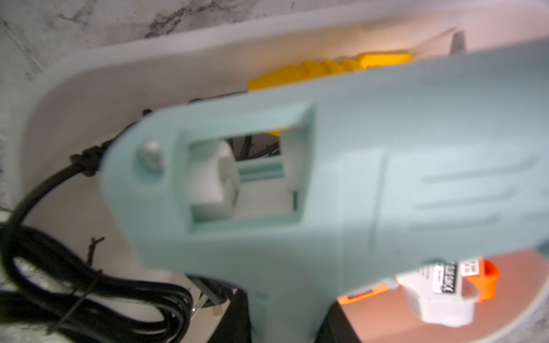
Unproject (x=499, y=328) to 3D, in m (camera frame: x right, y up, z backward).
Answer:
(0.122, -0.080, -0.106)

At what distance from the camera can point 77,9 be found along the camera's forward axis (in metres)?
0.111

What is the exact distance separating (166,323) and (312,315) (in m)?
0.082

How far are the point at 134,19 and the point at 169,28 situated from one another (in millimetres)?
20

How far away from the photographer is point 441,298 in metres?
0.091

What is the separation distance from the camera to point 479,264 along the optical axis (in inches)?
3.89

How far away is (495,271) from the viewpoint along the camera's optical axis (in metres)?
0.104

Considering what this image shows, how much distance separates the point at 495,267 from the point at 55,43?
0.278m

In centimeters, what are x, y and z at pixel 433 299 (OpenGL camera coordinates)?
(7.2, -5.5, -9.1)

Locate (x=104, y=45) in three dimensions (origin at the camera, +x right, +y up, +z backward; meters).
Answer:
(-0.106, 0.073, -0.115)

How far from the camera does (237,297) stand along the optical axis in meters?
0.075

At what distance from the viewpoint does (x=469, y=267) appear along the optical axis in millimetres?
96

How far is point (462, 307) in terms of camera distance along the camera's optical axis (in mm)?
95

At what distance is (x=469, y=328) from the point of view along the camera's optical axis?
11.0 centimetres

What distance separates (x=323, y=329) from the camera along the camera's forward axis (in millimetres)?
66

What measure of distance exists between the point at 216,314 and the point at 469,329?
0.522 feet
